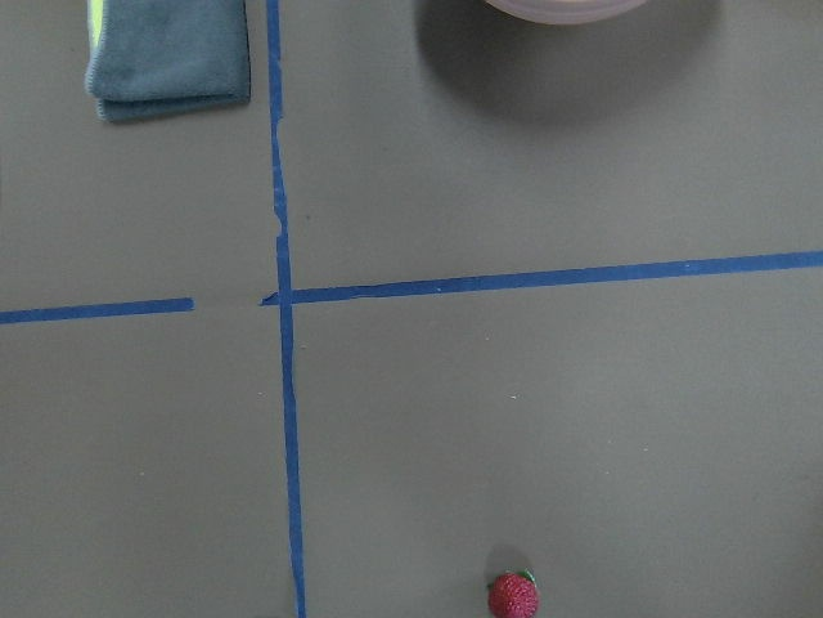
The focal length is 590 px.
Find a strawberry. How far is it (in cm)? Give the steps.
Pixel: (512, 592)
Endpoints: (489, 594), (538, 594)
Apparent span = 538 - 489 = 49 px
Actual span ≈ 3.1 cm
Depth = focal length * actual span / apparent span = 590 * 3.1 / 49 = 37.3 cm
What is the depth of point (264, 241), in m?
0.437
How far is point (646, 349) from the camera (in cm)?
39.4
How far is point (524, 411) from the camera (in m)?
0.404
